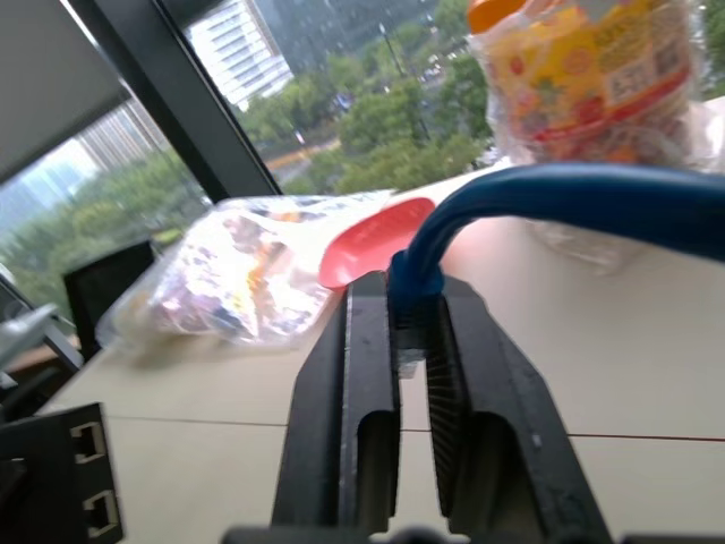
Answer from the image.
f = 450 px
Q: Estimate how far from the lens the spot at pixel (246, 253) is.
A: 64.3cm
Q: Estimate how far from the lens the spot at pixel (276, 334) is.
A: 51.1cm
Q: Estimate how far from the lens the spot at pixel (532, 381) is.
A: 6.6cm
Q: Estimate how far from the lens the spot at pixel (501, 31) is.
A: 30.9cm
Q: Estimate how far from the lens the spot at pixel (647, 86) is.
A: 28.9cm
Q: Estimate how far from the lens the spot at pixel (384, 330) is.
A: 7.3cm
